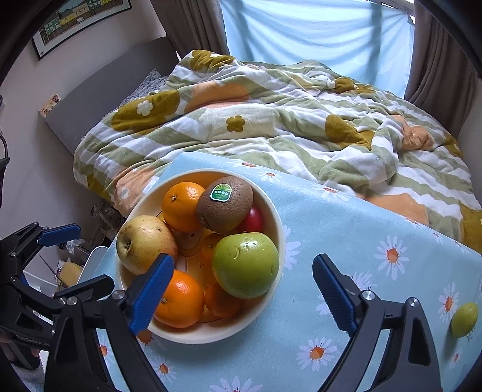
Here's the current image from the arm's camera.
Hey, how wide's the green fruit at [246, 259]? approximately 5.3 cm
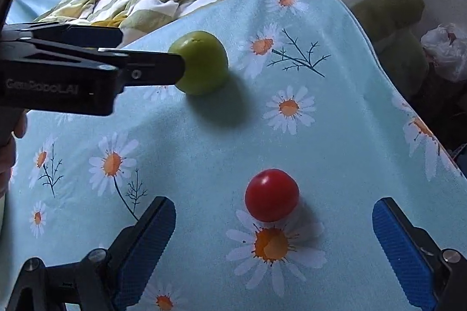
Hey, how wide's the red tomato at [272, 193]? approximately 3.0 cm
